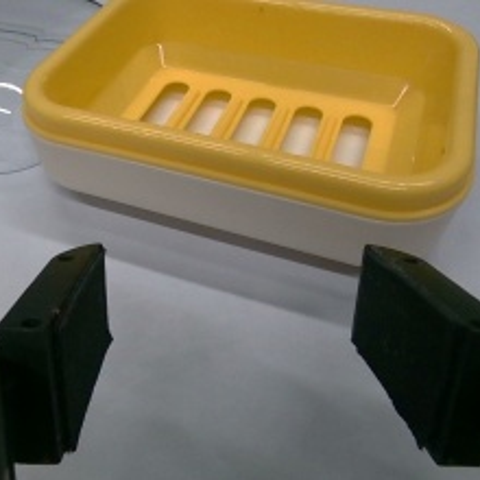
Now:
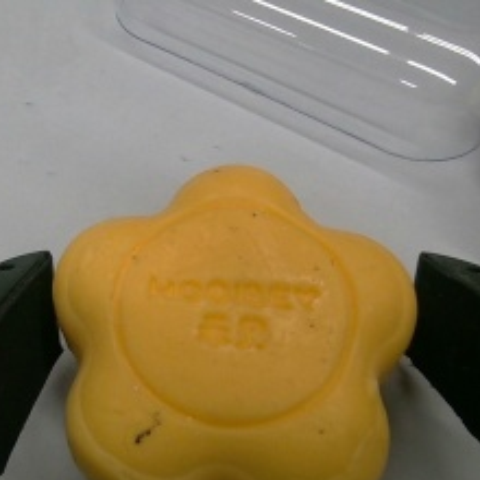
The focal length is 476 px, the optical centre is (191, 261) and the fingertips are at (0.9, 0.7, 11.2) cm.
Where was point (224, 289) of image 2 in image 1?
out of view
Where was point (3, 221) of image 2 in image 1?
out of view
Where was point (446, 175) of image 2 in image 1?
[24, 179]
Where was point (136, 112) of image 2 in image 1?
out of view
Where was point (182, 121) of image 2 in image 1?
out of view
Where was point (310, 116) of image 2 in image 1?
out of view
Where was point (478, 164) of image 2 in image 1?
[43, 167]
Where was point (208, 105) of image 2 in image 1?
out of view
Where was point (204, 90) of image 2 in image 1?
out of view
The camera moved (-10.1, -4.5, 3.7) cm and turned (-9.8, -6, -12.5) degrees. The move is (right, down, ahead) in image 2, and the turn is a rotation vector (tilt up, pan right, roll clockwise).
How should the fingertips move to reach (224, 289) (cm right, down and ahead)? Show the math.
Same point in image 1: out of view, so can't triangulate
Estimated depth ≈ 7.5 cm
Right of the camera = (x − centre x) × depth ÷ focal length = (224 − 191) × 7.5 ÷ 476 = 0.5 cm
Down from the camera = (y − centre y) × depth ÷ focal length = (289 − 261) × 7.5 ÷ 476 = 0.4 cm
From the fingertips = (right, down, depth) − fingertips = (0.5, 0.4, 7.5) − (0.9, 0.7, 11.2) = (-0.4, -0.3, -3.7) cm
Would closing now pinch that exact spot? maybe
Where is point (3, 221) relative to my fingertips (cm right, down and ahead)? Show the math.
Same point in image 1: out of view, so can't triangulate
Estimated depth ≈ 12.4 cm
Right of the camera = (x − centre x) × depth ÷ focal length = (3 − 191) × 12.4 ÷ 476 = -4.9 cm
Down from the camera = (y − centre y) × depth ÷ focal length = (221 − 261) × 12.4 ÷ 476 = -1.0 cm
From the fingertips = (right, down, depth) − fingertips = (-4.9, -1.0, 12.4) − (0.9, 0.7, 11.2) = (-5.8, -1.7, 1.2) cm
Would closing now pinch that exact spot? no
